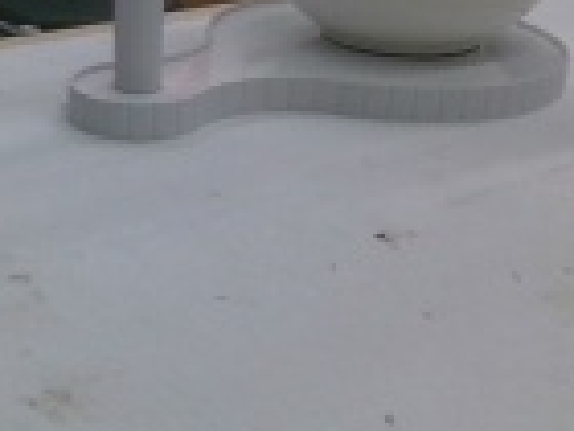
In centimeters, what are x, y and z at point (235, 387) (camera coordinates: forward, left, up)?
(21.8, 1.3, -4.1)

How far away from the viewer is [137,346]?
0.744 ft

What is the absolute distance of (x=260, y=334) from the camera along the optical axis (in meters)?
0.24

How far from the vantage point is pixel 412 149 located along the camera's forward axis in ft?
1.19

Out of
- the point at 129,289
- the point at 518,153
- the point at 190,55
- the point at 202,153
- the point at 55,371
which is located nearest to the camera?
the point at 55,371

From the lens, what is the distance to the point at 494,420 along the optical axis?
220mm

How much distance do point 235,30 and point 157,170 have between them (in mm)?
149

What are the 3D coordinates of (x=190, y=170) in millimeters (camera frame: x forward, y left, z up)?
(328, 36, 17)

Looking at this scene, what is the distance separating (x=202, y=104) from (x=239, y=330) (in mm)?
150

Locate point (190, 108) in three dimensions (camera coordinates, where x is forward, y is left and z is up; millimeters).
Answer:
(361, 39, 43)

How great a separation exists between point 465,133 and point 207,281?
6.39 inches

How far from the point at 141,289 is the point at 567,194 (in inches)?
6.42

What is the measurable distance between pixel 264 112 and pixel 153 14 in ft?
0.22

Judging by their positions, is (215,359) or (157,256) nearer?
(215,359)

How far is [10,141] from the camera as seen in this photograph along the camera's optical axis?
33.6 cm

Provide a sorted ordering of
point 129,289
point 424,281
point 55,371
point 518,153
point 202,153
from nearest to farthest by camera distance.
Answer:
point 55,371, point 129,289, point 424,281, point 202,153, point 518,153

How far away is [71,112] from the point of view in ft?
1.17

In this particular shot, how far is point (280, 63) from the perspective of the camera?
406 mm

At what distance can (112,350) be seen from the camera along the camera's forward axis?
0.22 meters

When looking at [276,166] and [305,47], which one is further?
[305,47]

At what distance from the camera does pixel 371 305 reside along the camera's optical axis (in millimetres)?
258

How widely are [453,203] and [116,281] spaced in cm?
12.6

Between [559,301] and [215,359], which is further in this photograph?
[559,301]
